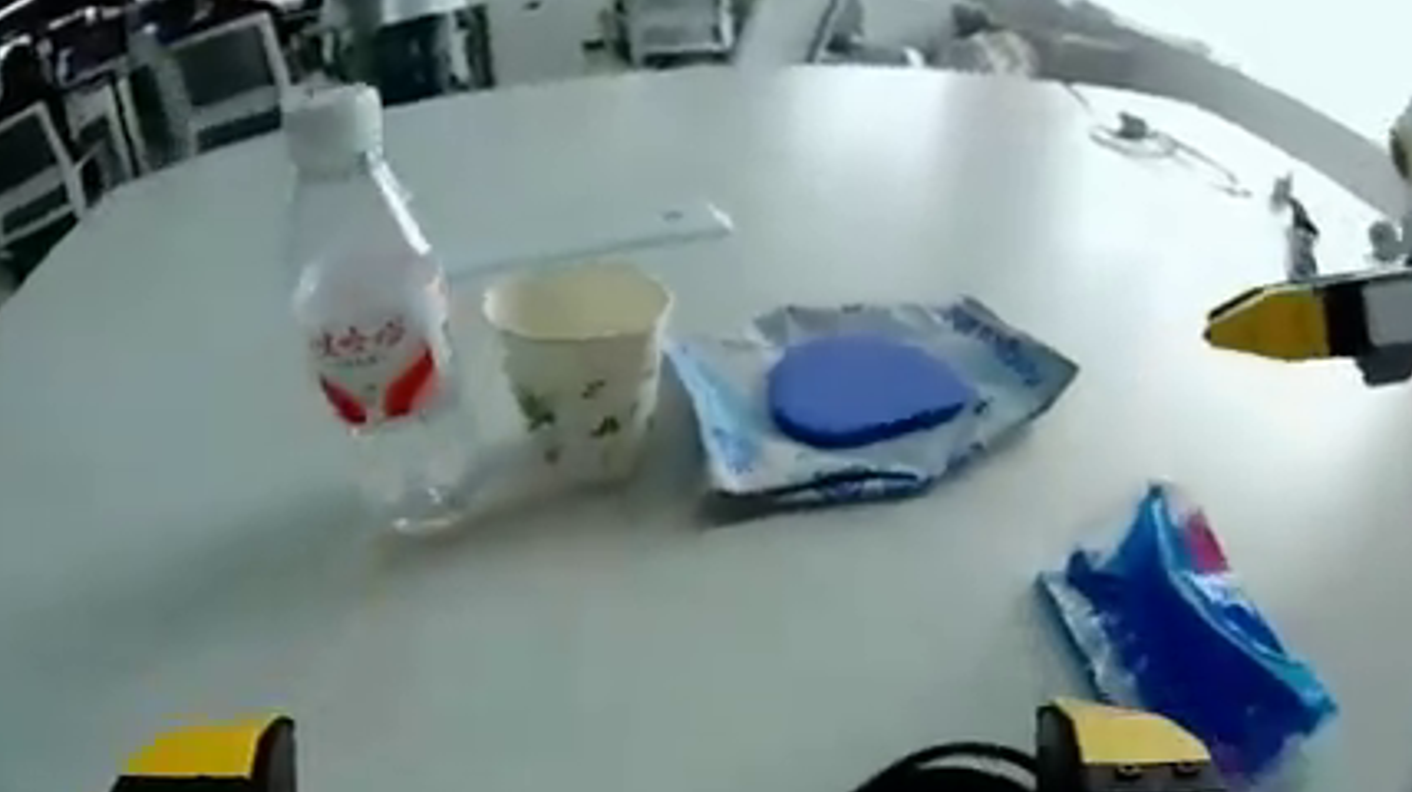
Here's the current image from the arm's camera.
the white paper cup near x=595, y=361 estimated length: 9.1 cm
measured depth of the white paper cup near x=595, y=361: 25.5 cm
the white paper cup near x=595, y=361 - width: 5.8 cm
